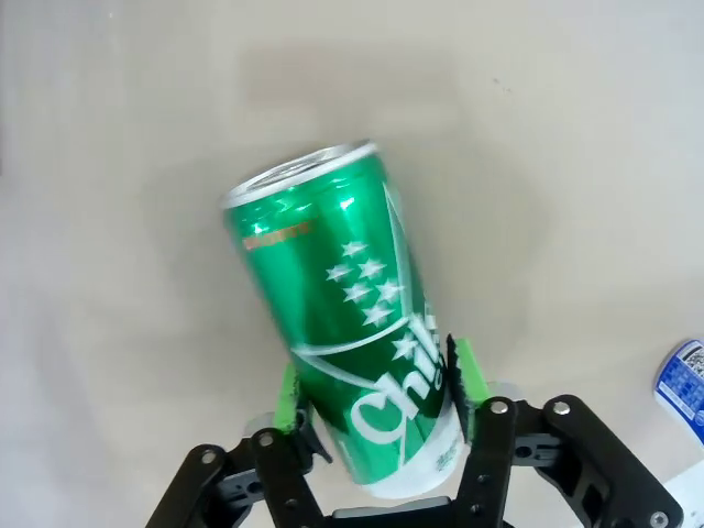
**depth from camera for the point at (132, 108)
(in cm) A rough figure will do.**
12 cm

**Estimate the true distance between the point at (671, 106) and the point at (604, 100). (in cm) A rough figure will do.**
5 cm

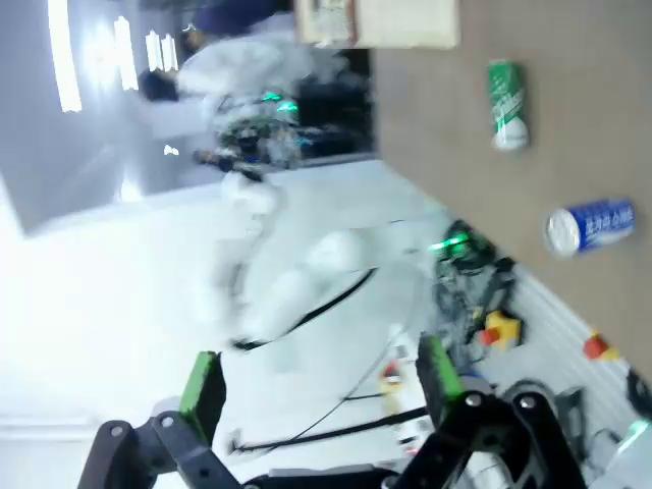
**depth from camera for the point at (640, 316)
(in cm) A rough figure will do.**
33 cm

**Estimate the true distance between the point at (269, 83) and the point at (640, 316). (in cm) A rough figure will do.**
174 cm

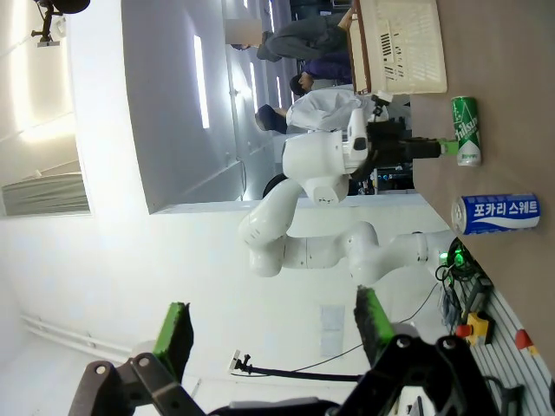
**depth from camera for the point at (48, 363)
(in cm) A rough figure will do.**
282 cm

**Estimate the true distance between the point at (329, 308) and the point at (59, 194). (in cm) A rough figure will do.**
264 cm

